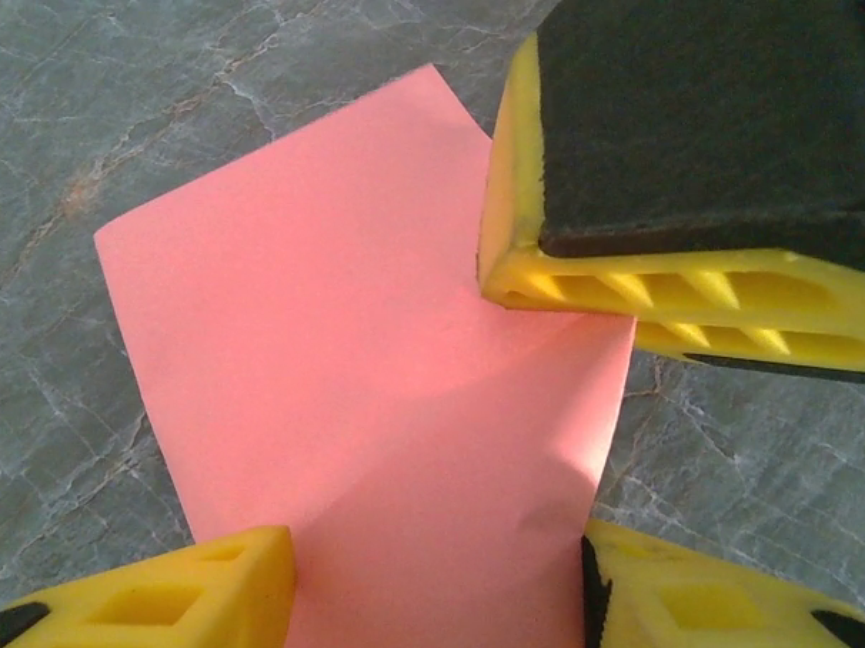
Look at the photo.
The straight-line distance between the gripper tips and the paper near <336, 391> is 5 centimetres.
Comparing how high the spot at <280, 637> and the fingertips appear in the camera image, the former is lower.
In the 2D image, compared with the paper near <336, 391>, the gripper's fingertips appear lower.
